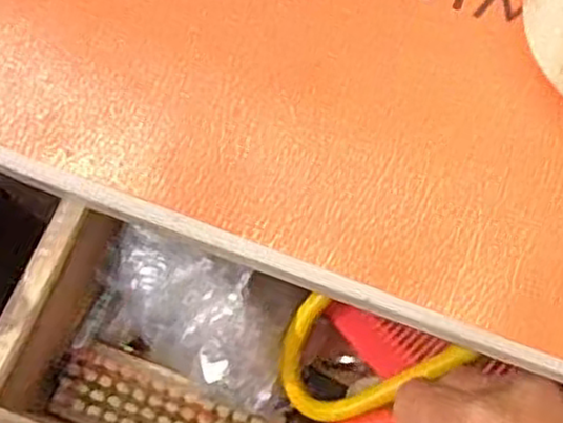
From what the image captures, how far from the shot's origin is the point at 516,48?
240 millimetres

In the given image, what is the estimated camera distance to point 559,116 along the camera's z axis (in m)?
0.24

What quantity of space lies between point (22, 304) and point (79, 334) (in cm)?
4.6

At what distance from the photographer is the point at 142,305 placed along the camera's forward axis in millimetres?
317

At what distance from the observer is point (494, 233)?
0.824ft

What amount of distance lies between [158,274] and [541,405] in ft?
0.49

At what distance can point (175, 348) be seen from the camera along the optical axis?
32.6cm

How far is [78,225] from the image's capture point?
1.064 ft

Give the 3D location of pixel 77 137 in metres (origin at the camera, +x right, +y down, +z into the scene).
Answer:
(-0.060, -0.023, 0.245)

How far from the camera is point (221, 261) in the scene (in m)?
0.31

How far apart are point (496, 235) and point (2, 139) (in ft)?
0.51

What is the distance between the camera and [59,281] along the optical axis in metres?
0.32

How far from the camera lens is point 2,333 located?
12.35 inches

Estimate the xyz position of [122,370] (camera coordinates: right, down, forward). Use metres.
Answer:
(-0.063, 0.063, 0.336)

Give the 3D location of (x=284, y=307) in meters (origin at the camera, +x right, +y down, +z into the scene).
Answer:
(0.002, 0.039, 0.330)

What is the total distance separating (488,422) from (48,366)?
18.1 cm

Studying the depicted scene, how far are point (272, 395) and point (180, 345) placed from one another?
0.04 meters
